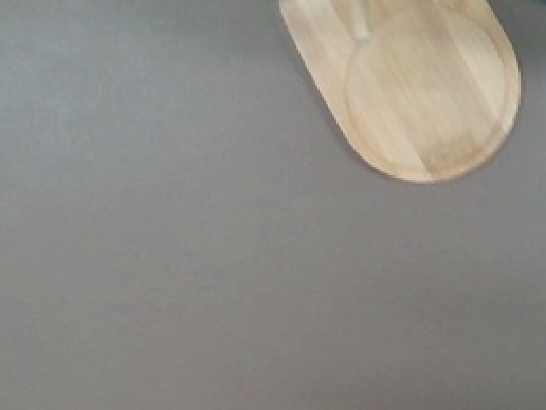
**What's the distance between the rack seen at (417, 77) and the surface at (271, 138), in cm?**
11.6 centimetres

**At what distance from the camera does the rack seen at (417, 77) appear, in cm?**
61.4 centimetres

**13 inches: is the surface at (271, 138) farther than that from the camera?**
yep

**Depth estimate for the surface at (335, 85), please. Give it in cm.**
61.6 centimetres

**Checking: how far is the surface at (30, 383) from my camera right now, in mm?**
636 millimetres

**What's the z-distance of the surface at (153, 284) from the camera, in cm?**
63.1 centimetres

